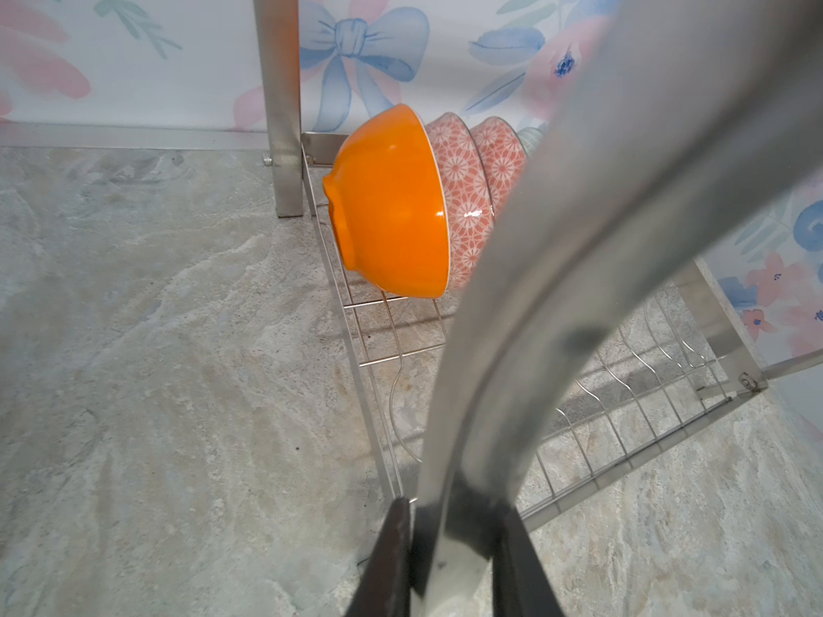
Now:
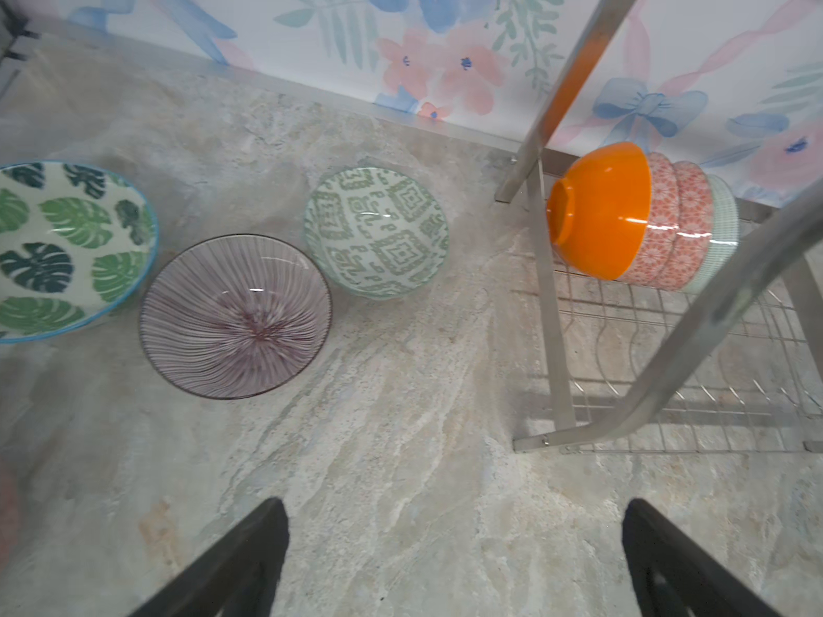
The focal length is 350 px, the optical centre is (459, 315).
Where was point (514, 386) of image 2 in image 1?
[162, 575]
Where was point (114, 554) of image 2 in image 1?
out of view
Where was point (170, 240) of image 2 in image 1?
out of view
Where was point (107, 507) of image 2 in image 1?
out of view
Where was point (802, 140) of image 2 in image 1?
[568, 56]
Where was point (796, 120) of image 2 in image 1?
[550, 32]
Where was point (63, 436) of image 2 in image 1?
out of view
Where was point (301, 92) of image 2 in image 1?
out of view
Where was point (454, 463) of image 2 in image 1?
out of view
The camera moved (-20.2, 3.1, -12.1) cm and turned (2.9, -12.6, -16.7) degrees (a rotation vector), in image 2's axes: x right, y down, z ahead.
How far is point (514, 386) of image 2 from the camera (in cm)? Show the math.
Match in image 1: (162, 575)
Lens distortion: small, but non-square pixels can throw off triangulation
Depth: about 33.9 cm
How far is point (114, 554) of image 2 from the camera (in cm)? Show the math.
Match in image 1: out of view, so can't triangulate
Depth: about 22.1 cm
